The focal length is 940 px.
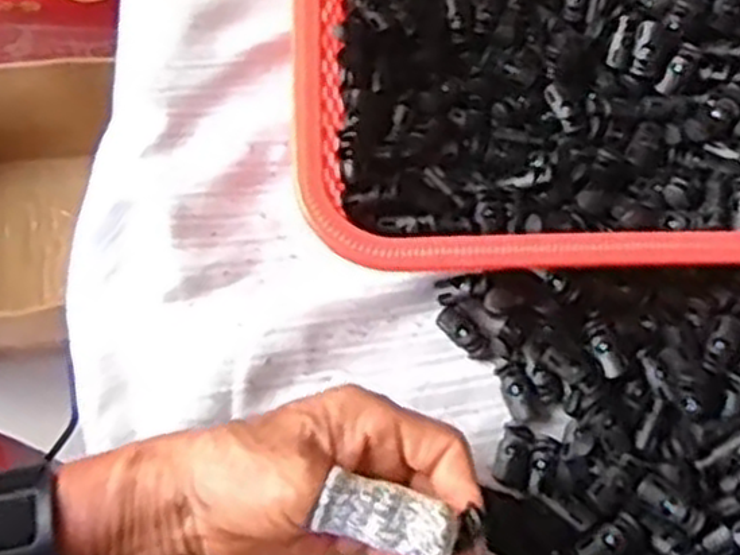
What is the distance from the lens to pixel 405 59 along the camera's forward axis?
18.03 inches

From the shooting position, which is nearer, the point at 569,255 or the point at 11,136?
the point at 569,255

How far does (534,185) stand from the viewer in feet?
1.450

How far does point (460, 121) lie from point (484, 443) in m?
0.151

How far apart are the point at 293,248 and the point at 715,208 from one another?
0.196 m

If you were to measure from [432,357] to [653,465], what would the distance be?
0.347 feet

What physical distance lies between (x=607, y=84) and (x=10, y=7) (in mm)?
640

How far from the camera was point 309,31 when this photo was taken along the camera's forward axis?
406 millimetres

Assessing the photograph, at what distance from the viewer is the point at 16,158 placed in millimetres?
921

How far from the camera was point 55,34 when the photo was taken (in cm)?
92.2

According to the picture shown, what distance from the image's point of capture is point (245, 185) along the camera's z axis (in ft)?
1.520

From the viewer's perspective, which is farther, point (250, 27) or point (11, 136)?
point (11, 136)

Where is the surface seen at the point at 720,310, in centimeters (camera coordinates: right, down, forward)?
(15.9, 1.4, 44.4)

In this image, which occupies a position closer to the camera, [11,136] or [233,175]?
[233,175]

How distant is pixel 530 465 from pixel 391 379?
7.2cm

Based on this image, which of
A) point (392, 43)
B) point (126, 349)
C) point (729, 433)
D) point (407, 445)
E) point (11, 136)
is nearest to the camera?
point (407, 445)

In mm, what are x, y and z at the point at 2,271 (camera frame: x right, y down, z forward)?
(-367, -6, 931)

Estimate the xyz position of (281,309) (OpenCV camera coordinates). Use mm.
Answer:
(-42, 14, 446)

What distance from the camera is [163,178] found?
46.6cm

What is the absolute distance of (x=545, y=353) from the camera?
442mm

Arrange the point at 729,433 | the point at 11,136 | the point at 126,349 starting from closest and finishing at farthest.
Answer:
1. the point at 729,433
2. the point at 126,349
3. the point at 11,136

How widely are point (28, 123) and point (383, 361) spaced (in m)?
0.588

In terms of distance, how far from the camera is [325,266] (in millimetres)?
457
